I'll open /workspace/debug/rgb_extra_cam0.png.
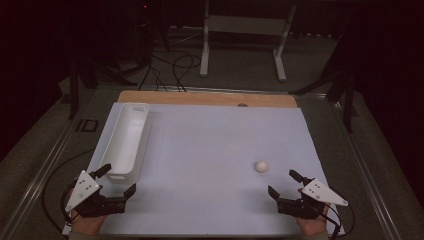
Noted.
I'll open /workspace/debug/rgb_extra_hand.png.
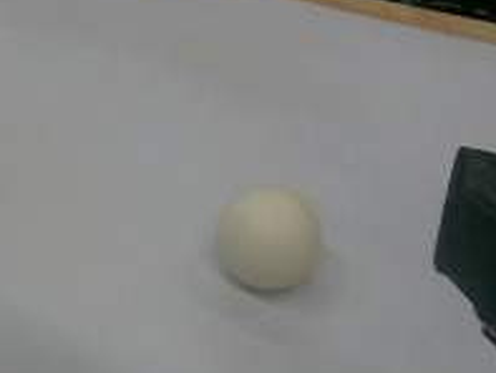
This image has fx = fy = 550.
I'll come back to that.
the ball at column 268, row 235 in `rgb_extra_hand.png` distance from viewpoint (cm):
20.8
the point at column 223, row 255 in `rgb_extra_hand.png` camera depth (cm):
21.9
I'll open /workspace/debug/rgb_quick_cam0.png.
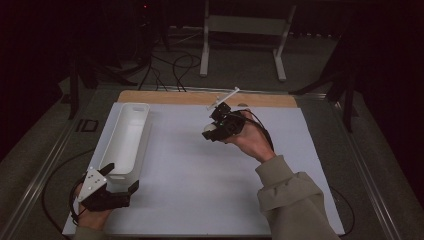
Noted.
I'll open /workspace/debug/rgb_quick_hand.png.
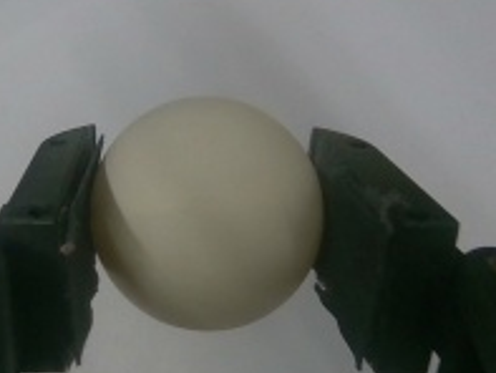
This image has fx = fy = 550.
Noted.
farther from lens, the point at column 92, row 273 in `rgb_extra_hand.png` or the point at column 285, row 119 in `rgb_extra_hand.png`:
point at column 285, row 119 in `rgb_extra_hand.png`
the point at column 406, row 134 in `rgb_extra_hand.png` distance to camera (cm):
33.4
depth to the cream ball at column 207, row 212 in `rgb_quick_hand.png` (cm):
8.6
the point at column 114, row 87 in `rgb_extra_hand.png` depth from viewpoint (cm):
34.2
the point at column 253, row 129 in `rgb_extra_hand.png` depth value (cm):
32.0
